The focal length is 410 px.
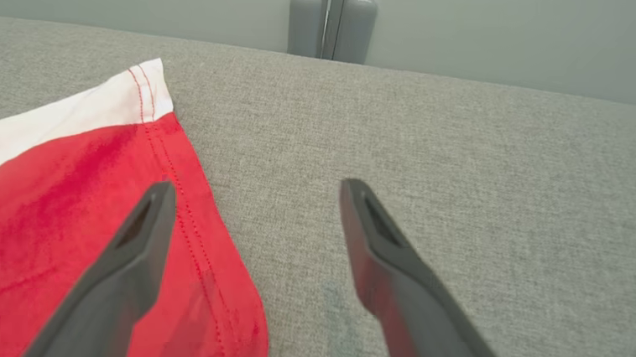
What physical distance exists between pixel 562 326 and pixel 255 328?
0.121 metres

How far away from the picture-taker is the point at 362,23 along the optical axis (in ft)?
1.750

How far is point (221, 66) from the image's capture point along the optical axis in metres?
0.251

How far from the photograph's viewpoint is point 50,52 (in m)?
0.244

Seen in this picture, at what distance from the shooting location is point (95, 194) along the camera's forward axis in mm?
171

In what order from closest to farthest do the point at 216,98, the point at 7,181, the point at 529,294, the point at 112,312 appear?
the point at 112,312, the point at 7,181, the point at 529,294, the point at 216,98

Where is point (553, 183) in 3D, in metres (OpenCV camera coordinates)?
(0.113, 0.002, 0.223)

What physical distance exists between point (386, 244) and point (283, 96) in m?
0.165

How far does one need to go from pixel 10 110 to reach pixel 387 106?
0.701 ft

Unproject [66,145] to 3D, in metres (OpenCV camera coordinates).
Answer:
(-0.113, -0.015, 0.170)

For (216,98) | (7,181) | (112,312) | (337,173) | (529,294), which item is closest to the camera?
(112,312)

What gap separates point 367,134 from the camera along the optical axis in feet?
0.749

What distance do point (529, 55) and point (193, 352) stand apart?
559 millimetres

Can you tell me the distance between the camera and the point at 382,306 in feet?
0.281

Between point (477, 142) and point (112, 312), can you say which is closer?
point (112, 312)

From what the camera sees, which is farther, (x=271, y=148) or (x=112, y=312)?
(x=271, y=148)

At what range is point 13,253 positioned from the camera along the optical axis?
14.7cm

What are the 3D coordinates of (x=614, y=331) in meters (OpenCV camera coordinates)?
(0.115, 0.060, 0.183)

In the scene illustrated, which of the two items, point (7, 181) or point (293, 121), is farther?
point (293, 121)

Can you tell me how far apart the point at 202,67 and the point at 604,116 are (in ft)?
0.771

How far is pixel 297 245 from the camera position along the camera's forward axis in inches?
7.18

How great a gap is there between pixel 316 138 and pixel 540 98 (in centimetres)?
14.0

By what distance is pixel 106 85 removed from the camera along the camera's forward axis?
0.190m
